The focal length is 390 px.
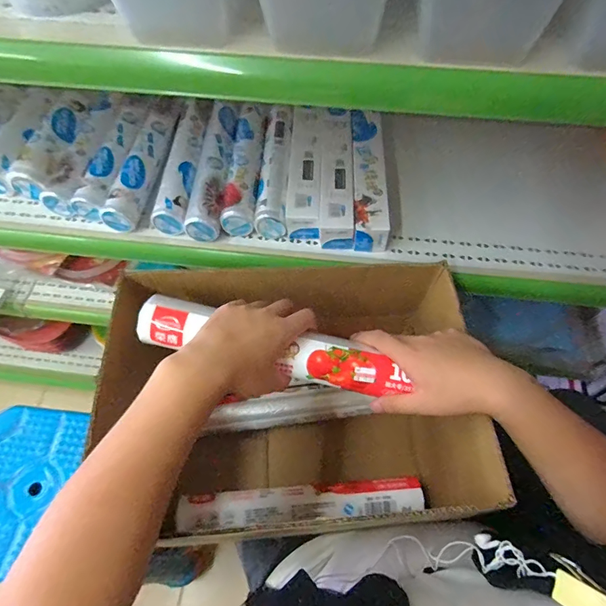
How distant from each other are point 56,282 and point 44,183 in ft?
1.338

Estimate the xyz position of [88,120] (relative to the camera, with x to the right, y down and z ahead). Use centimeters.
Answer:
(-35.6, -30.2, 68.4)

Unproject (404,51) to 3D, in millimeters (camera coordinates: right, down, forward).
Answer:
(81, -200, 318)

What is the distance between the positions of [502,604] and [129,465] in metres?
0.309

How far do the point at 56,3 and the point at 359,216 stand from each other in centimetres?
37.7

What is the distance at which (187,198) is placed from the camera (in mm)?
596

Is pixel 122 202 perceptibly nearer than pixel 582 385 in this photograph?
Yes

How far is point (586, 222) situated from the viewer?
0.618 meters

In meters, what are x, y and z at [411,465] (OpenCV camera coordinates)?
(0.180, 0.270, 0.629)

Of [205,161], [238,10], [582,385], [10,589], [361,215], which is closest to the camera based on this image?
[10,589]

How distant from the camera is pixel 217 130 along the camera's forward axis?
662 mm

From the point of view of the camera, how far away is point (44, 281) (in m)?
0.944

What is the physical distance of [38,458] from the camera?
73.5 cm

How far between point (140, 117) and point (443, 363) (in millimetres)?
635

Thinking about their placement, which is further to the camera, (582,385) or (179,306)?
(582,385)

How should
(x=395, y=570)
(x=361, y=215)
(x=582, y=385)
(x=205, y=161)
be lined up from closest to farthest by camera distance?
1. (x=395, y=570)
2. (x=361, y=215)
3. (x=205, y=161)
4. (x=582, y=385)

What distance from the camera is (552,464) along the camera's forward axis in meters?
0.372

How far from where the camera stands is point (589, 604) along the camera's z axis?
0.796 ft

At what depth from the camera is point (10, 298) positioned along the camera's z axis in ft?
3.071

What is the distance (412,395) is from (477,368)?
0.244 ft

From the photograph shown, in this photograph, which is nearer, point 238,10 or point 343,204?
point 238,10

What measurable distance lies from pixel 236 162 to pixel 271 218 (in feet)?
0.427

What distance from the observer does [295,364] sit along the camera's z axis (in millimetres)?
441
